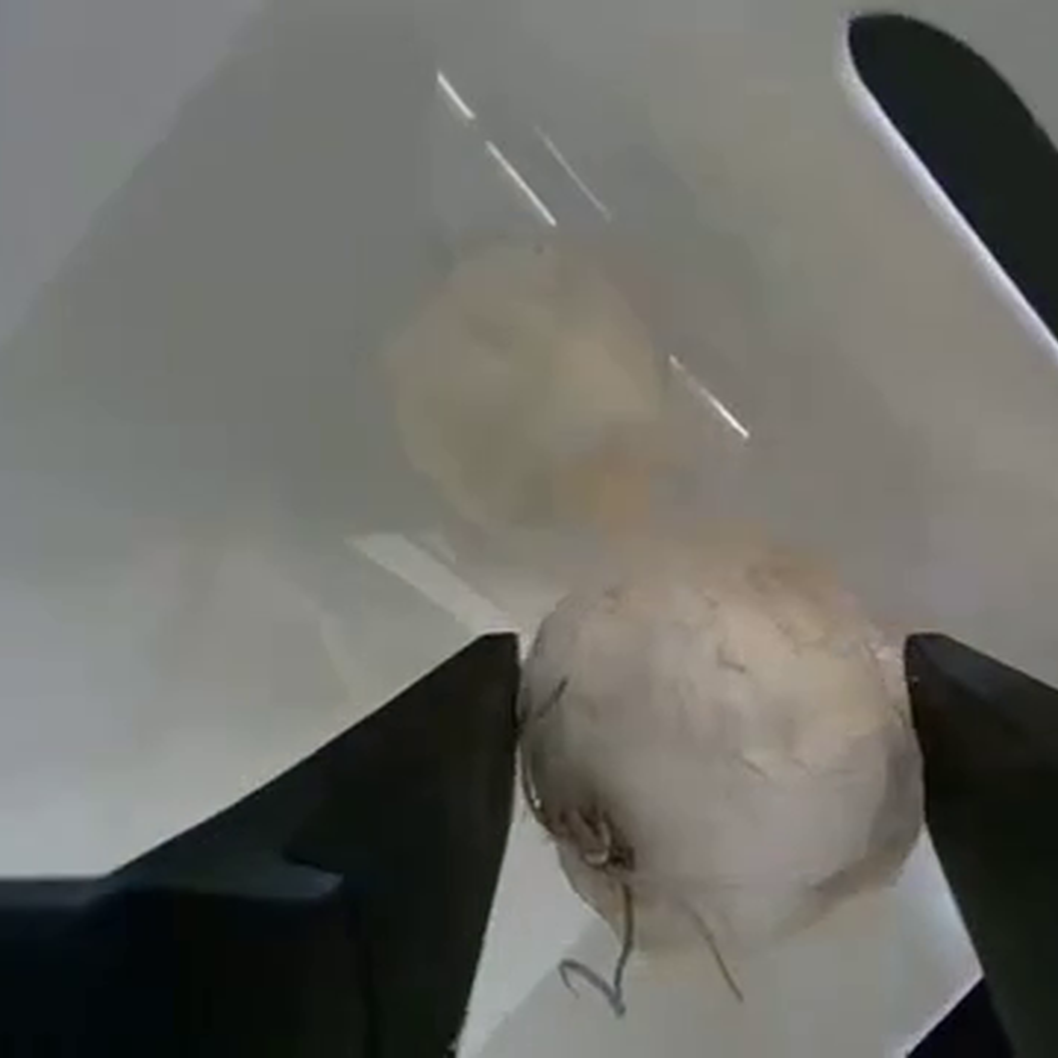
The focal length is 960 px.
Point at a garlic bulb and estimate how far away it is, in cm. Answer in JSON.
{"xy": [718, 745], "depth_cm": 9.3}
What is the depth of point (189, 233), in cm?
11.3
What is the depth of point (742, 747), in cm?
9.3
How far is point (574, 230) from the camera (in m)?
0.127
